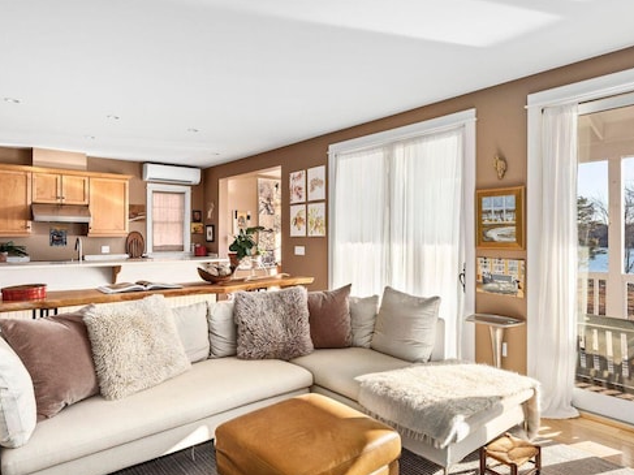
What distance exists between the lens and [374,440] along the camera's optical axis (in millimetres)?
1986

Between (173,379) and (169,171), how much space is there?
5470 millimetres

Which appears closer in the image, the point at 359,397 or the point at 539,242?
the point at 359,397

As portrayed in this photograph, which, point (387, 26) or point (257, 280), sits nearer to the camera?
point (387, 26)

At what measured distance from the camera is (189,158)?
7.06m

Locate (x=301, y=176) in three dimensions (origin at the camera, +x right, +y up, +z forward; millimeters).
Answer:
(-212, 820, 5752)

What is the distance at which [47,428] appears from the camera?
80.8 inches

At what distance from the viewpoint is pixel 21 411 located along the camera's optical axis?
6.36ft

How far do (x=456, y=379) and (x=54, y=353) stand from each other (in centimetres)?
225

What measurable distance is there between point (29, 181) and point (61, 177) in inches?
16.2

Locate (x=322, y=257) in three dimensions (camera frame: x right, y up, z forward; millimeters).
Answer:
(62, -242, 5470)

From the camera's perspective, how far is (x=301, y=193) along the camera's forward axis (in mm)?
5746

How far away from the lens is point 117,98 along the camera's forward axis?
3.87m

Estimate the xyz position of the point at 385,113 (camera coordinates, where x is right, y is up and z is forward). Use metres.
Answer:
(0.71, 1.29, 4.48)

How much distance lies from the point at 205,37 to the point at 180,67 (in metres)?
0.58

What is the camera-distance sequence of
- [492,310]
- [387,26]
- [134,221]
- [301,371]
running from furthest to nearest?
[134,221], [492,310], [301,371], [387,26]

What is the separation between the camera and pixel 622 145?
10.3 feet

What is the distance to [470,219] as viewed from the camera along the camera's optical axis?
149 inches

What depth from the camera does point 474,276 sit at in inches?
148

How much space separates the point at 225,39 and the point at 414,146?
7.42 feet

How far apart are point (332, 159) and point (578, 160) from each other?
2.68 meters

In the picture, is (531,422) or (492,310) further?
(492,310)

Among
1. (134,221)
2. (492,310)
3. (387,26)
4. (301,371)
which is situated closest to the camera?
(387,26)
